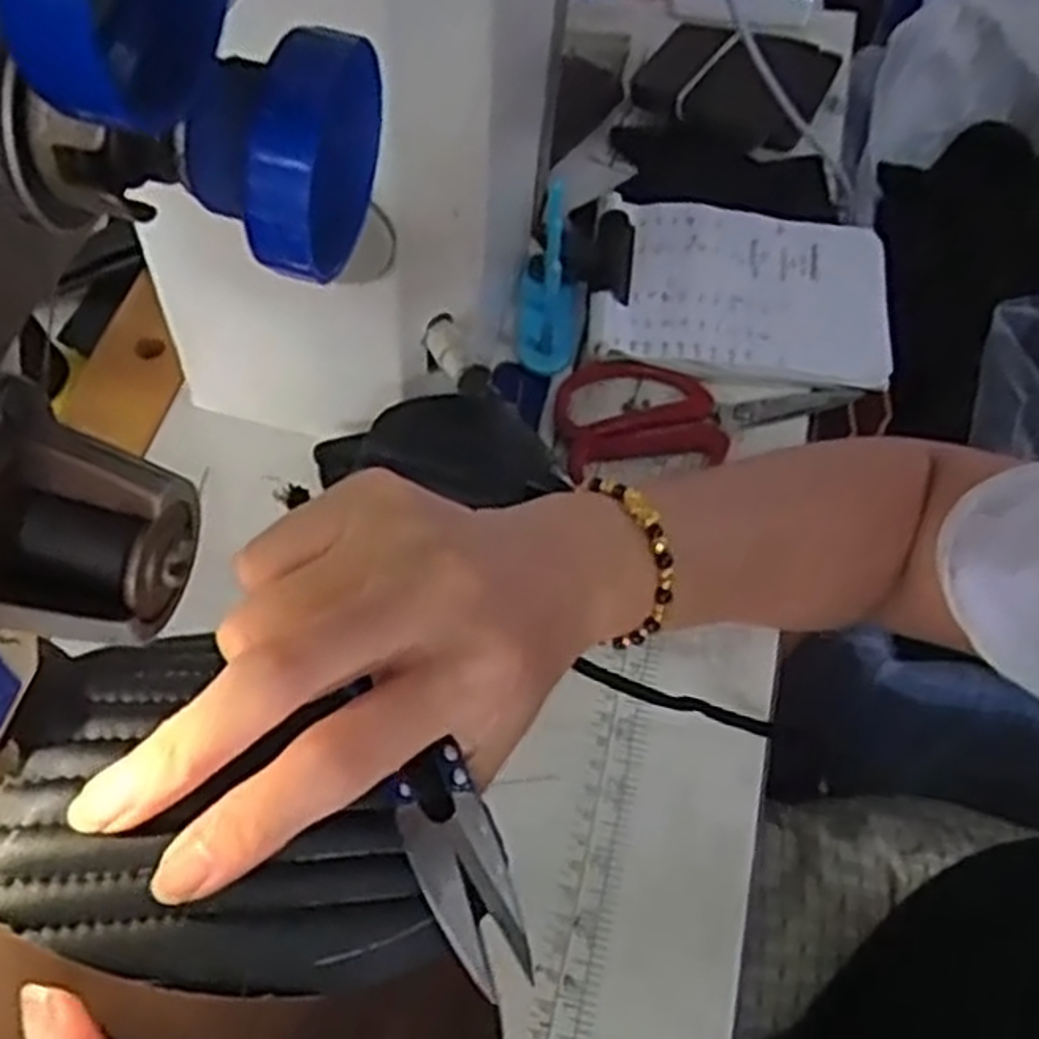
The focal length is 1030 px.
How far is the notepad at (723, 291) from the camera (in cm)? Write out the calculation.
Opposite edges: (592, 302), (890, 335)
Actual size ≈ 15.1 cm
Size in pixels = √((890 - 592)² + (335 - 302)²) = 300 px
Depth = focal length · actual size / size in pixels = 1030 · 15.1 / 300 = 51.8 cm
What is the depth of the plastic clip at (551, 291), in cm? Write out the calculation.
Opposite edges: (550, 182), (549, 378)
Actual size ≈ 9.5 cm
Size in pixels = √((550 - 549)² + (378 - 182)²) = 196 px
Depth = focal length · actual size / size in pixels = 1030 · 9.5 / 196 = 49.9 cm
